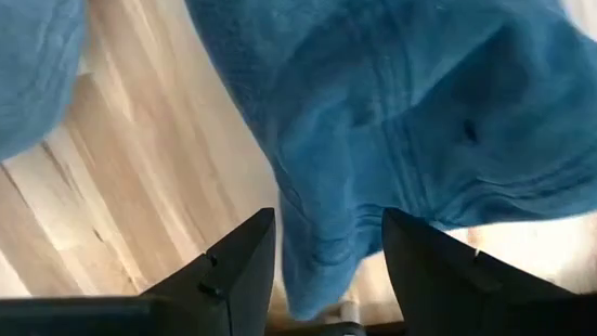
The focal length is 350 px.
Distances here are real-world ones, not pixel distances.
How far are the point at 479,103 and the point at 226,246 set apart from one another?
10.2 centimetres

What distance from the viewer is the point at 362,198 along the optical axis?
0.167 m

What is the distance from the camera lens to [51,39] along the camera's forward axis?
172 millimetres

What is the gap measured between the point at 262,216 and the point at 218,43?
88 millimetres

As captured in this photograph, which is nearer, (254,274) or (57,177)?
(254,274)

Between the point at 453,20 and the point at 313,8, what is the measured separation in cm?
4.7

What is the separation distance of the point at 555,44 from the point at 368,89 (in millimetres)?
59

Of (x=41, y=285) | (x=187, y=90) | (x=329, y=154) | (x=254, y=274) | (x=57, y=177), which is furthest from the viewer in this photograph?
(x=41, y=285)

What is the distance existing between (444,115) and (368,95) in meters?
0.038

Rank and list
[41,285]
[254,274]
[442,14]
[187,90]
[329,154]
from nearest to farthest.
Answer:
1. [254,274]
2. [442,14]
3. [329,154]
4. [187,90]
5. [41,285]

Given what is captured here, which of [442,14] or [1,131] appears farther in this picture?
[1,131]

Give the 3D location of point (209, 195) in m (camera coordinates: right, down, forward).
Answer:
(-0.055, 0.017, 0.219)

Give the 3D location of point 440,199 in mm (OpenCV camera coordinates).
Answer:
(70, 16, 172)

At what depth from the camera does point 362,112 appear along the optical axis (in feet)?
0.416

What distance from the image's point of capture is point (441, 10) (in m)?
0.110

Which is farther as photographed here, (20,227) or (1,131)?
(20,227)

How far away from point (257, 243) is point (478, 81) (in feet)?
0.310

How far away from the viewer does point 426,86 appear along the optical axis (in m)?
0.120

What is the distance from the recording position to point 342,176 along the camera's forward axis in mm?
141

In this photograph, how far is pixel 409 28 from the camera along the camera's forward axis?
113mm

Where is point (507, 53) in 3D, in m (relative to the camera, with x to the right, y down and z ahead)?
(0.067, -0.036, 0.110)

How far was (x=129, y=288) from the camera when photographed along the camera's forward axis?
25.7cm

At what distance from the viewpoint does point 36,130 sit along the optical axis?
0.625 ft
